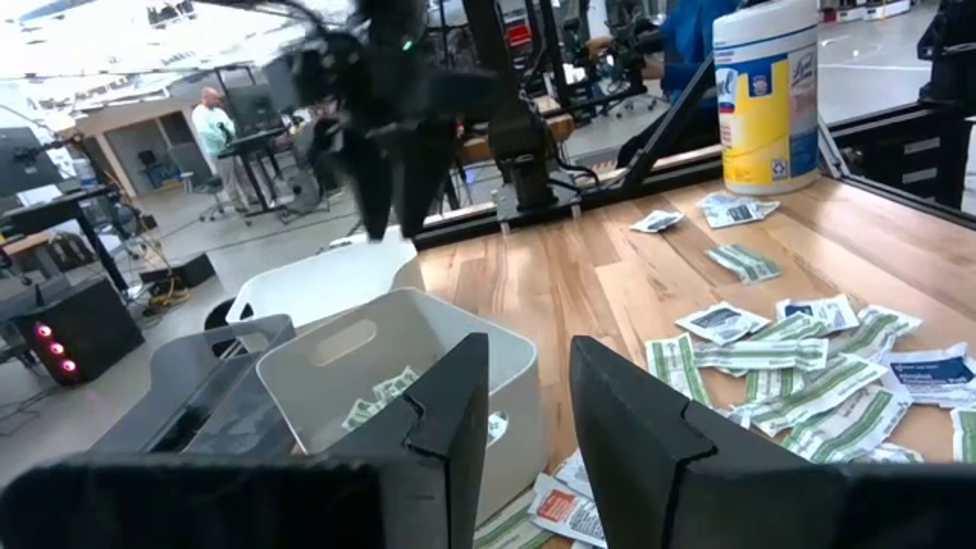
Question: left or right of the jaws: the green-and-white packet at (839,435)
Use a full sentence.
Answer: To bring the tool in line with the green-and-white packet at (839,435), nudge it right.

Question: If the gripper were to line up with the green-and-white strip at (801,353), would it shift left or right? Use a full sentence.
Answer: Horizontally, the green-and-white strip at (801,353) is offset from the gripper to the right.

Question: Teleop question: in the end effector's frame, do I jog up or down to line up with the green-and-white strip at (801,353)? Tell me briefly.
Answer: Go down.

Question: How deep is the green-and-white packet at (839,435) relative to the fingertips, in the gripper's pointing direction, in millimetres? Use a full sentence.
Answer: Along where the gripper points, the separation between its tips and the green-and-white packet at (839,435) is 120 millimetres.

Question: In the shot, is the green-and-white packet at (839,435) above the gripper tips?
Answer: No.

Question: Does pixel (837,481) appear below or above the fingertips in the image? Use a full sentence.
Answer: Pixel (837,481) appears below the fingertips in the image.

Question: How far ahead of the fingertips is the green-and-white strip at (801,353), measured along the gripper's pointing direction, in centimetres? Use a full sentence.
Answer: The forward distance from the fingertips along the tool axis to the green-and-white strip at (801,353) is 19.0 centimetres.

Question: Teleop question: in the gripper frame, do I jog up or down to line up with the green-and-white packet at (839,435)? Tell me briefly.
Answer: Move down.

